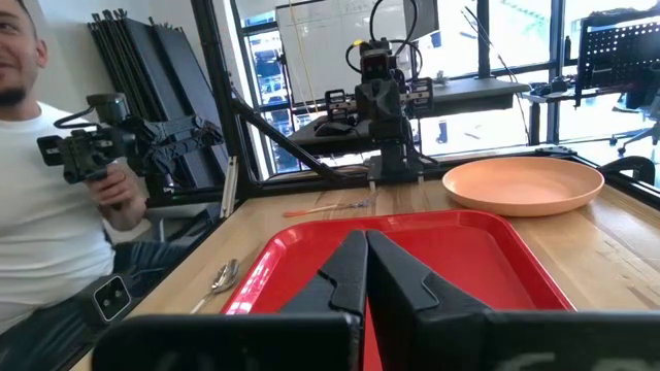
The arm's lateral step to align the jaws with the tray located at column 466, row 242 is 17 cm to the right.
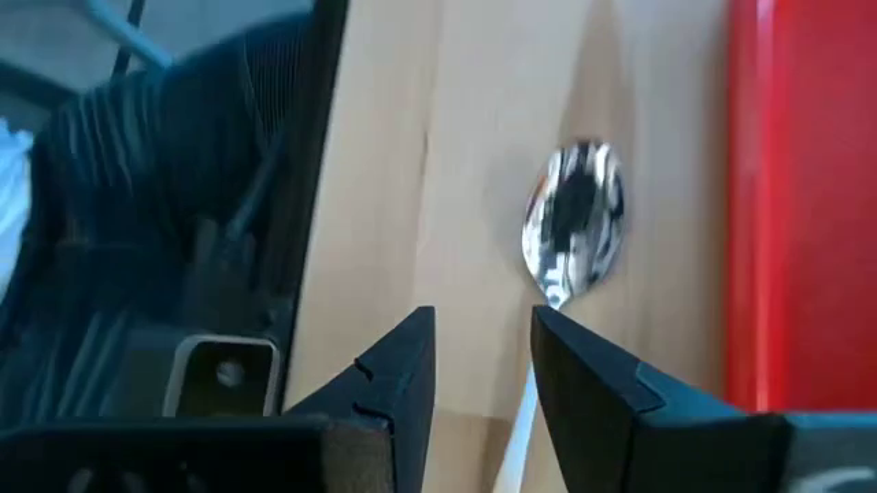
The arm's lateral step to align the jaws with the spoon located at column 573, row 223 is 4 cm to the right.
